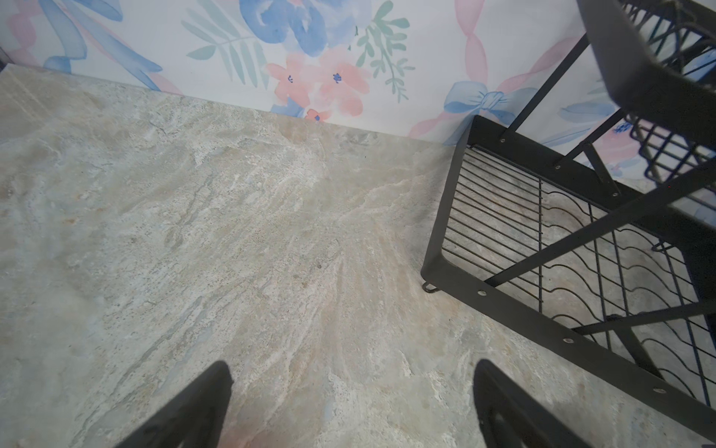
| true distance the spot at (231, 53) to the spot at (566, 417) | 22.9 inches. |
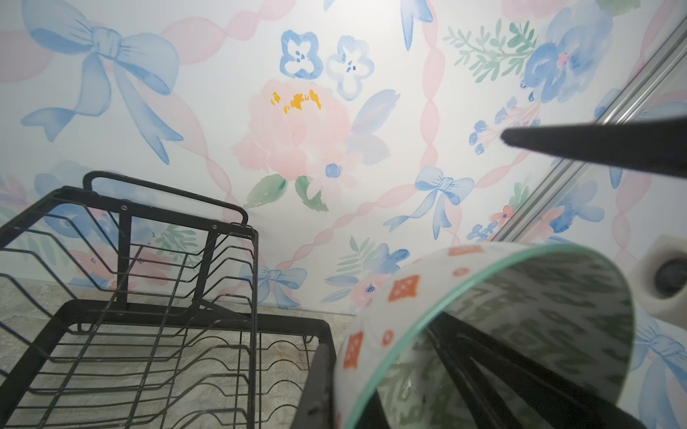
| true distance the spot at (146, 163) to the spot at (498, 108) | 23.5 inches. |
